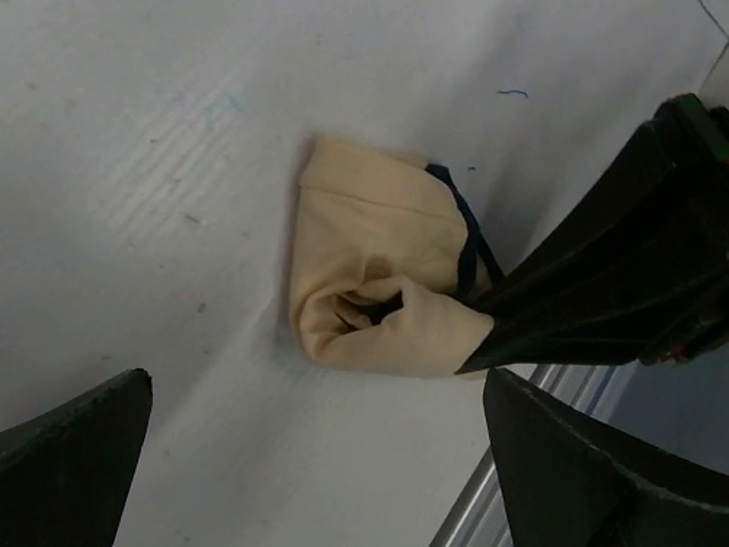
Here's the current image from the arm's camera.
[request] How far off is the point at (480, 152) from whoever took this picture? Tell me briefly.
[reply] About 26.4 cm.
[request] Are the camera and the point at (655, 105) less than 20 cm apart? True or false?
[reply] False
[request] How far does the point at (291, 387) lie from the point of view of this shot? Tell me briefly.
[reply] Looks like 21.7 cm.
